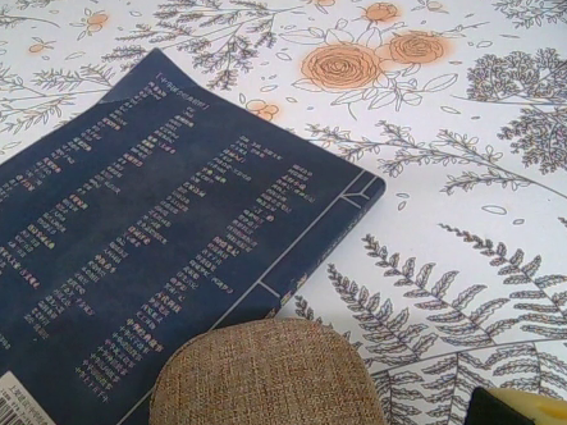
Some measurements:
Seen from the camera, would moving rightward make the gripper's sideways miss of the navy book located at (106, 246) worse?
=> yes
If the photo were rotated 360 degrees, which side would the navy book located at (106, 246) end up on, right or left?
=> left
